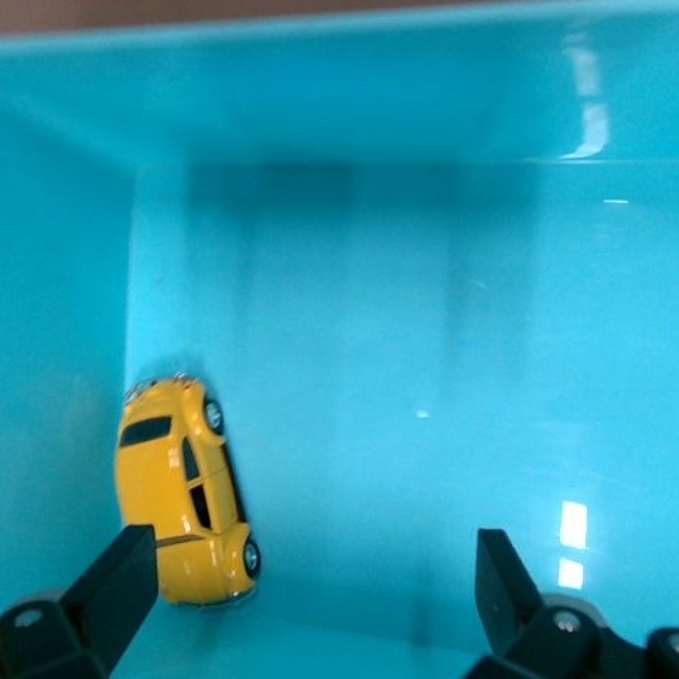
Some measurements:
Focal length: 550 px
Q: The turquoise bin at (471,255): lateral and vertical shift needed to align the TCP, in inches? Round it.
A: Move 2in right and 3in up.
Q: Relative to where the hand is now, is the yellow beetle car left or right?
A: Left, judging by the image.
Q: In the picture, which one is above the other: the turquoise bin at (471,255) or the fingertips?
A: In the picture, the turquoise bin at (471,255) is above the fingertips.
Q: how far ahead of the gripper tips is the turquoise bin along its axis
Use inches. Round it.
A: Approximately 3in.
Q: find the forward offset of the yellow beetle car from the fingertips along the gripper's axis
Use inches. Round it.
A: The yellow beetle car is 3in ahead.
